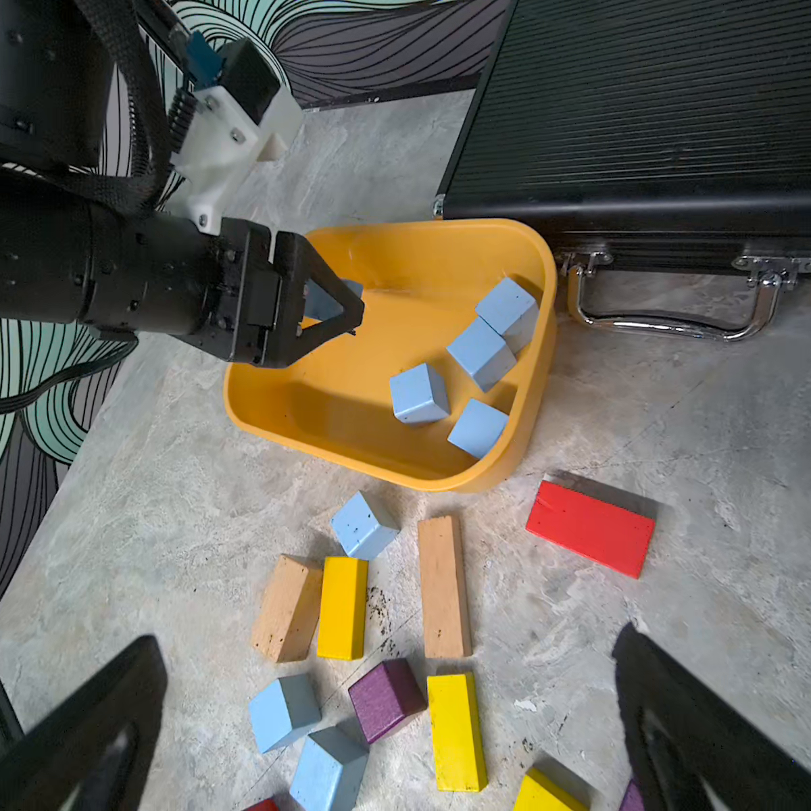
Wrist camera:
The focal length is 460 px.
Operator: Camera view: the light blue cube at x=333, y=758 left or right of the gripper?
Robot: Left.
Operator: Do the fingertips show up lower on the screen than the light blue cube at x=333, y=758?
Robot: No.
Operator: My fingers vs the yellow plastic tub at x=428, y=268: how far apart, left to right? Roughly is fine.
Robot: Right 4cm.
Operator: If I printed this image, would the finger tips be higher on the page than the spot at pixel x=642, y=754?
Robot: Yes.
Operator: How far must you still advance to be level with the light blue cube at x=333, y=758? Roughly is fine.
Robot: Around 8cm.
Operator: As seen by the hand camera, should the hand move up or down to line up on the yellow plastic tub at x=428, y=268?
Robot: Up.
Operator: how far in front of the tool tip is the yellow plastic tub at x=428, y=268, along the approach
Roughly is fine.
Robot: Around 29cm.
